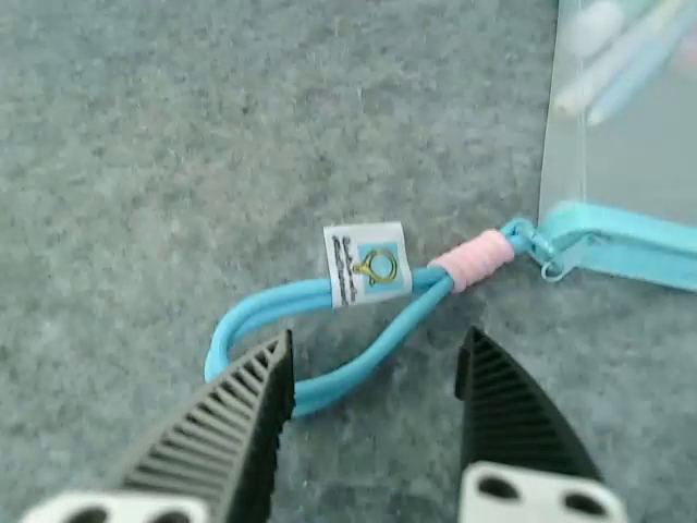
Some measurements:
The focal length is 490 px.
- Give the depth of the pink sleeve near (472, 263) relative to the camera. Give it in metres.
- 0.178 meters
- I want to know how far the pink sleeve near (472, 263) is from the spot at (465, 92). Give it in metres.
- 0.101 meters
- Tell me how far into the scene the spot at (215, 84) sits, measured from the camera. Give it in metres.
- 0.252 meters
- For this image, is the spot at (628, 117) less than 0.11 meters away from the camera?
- no
